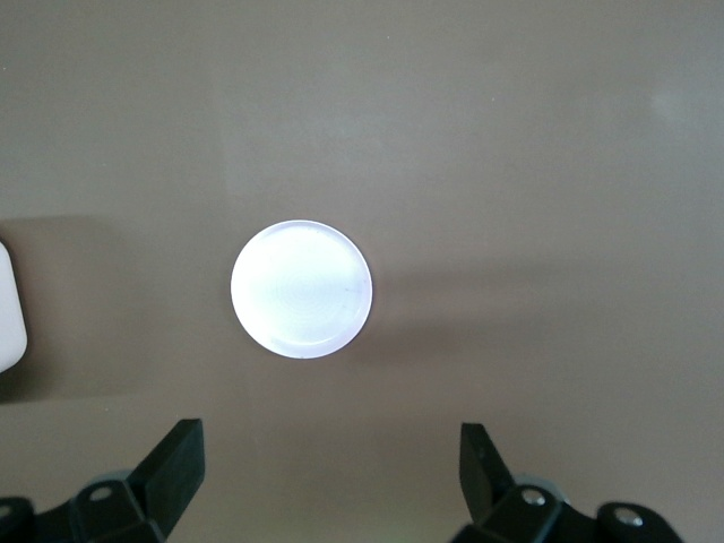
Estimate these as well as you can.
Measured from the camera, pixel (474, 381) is 603 mm away.
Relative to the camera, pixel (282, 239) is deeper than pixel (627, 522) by 478 mm.
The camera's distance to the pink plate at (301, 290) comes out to 585 mm.
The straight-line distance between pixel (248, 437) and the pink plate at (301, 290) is 233 mm.
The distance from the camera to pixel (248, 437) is 628 mm.
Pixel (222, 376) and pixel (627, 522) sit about 587 mm from each other.
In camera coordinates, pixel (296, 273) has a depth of 582 mm.
